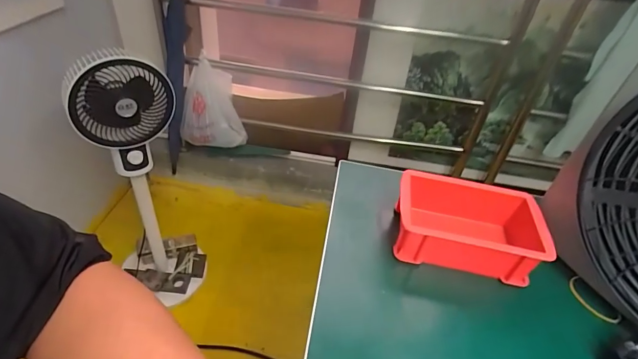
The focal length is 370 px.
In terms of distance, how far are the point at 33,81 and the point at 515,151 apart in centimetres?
184.8

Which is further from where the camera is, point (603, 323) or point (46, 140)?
point (46, 140)

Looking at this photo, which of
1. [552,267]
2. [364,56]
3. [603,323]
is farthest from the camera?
[364,56]

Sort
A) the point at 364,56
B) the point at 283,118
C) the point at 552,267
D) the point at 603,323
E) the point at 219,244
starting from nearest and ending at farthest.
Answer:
the point at 603,323, the point at 552,267, the point at 364,56, the point at 283,118, the point at 219,244

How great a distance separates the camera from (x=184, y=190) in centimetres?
167.9

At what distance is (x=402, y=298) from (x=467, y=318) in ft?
0.223

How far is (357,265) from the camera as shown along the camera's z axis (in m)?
0.428

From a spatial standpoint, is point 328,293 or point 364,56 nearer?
point 328,293

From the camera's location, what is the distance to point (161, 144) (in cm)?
165.0

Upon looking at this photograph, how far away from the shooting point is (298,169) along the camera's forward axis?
156.2cm

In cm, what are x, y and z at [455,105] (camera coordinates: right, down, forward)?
(47.4, -25.6, 128.5)

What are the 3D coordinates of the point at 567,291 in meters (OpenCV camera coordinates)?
(0.264, 0.119, 0.392)

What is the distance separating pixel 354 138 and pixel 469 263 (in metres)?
1.081

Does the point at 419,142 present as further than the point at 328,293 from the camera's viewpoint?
Yes

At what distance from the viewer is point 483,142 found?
1415 millimetres

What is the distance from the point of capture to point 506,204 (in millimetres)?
426

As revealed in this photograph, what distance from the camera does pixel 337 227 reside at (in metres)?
0.438

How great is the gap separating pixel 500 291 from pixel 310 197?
123.2cm

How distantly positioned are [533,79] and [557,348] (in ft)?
3.599

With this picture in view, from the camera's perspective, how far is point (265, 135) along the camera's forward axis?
152.7 centimetres

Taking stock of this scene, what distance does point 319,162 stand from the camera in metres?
1.560

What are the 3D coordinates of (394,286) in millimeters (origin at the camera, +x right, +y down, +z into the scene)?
(84, 119, 412)

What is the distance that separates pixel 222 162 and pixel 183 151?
6.97 inches
